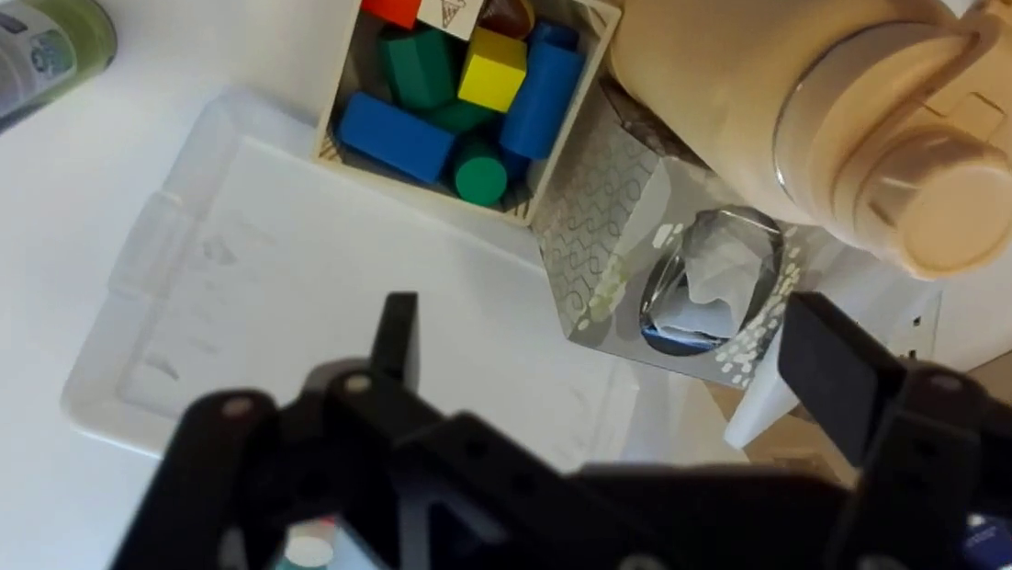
[request] How long is the blue block seen at (382, 131), as best you can tell in centimetres?
[reply] 6.1
[request] Is the width of the yellow block seen at (497, 53) above 6.3 centimetres?
[reply] no
[request] Camera-to-yellow block seen at (497, 53) range in centimetres?
[reply] 35.8
[request] What does the green cylinder-shaped block seen at (480, 173) measure across in centimetres?
[reply] 3.0
[request] how wide would u say the blue block seen at (382, 131) is
Measure in centimetres.
[reply] 3.0
[request] What's the camera depth reading for the blue block seen at (382, 131) in centimetres?
[reply] 37.0
